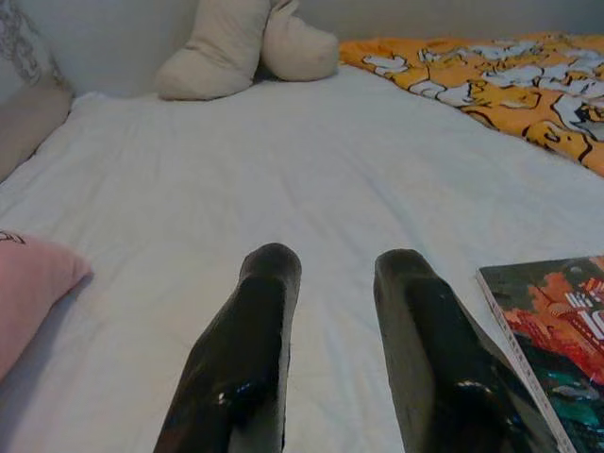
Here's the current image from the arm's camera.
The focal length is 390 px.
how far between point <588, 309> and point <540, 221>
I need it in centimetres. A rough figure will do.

14 centimeters

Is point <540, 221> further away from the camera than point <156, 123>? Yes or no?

no

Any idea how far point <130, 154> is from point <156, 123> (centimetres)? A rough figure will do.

15 centimeters

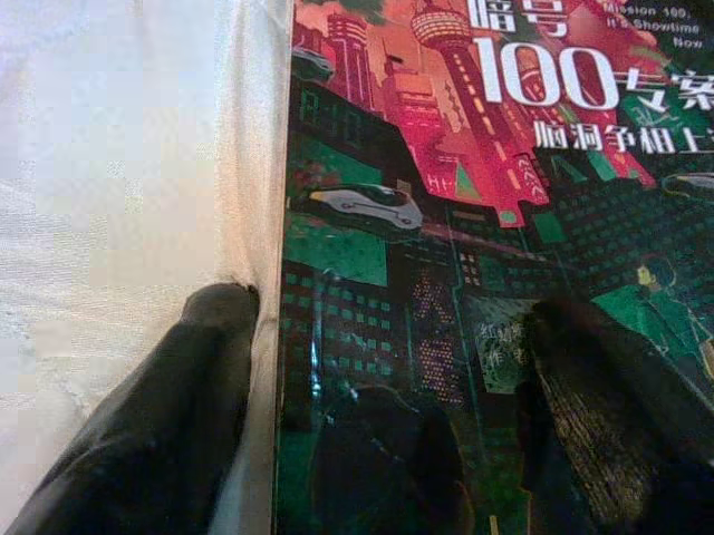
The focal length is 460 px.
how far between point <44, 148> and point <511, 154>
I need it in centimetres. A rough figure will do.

12 centimeters

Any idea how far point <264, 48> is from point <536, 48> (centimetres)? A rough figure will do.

8 centimeters

